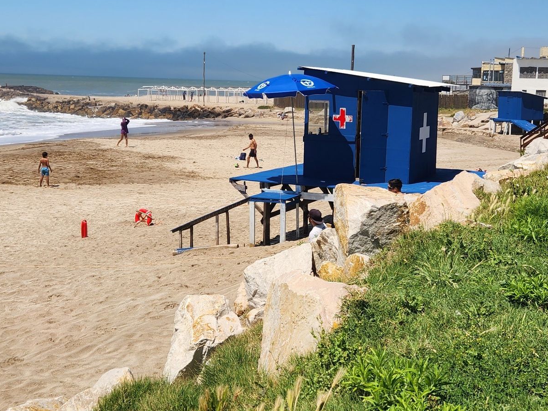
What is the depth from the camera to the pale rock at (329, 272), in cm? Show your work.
Opposite edges: (317, 271), (343, 271)
Physical span across the view ≈ 34.9 cm
Span in the image = 343 - 317 = 26 px
Focal length ≈ 570 px
Distance from the camera = focal length · physical span / span in the image = 570 · 34.9 / 26 = 765.1 cm
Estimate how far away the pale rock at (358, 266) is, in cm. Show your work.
Opposite edges: (344, 264), (370, 264)
Physical span across the view ≈ 32.4 cm
Span in the image = 370 - 344 = 26 px
Distance from the camera = focal length · physical span / span in the image = 570 · 32.4 / 26 = 710.3 cm
